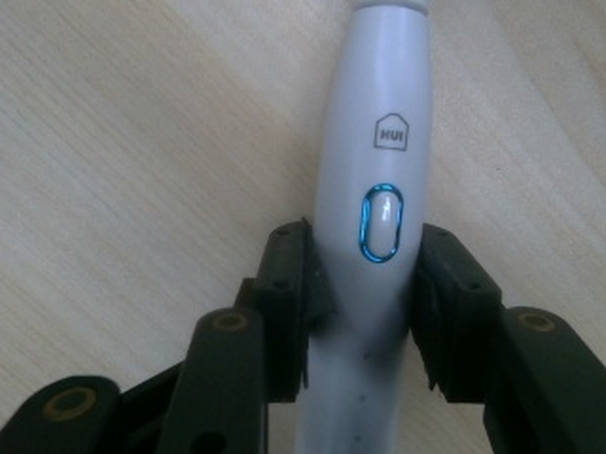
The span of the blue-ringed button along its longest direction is 1.6 cm.
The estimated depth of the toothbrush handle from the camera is 8.3 cm.
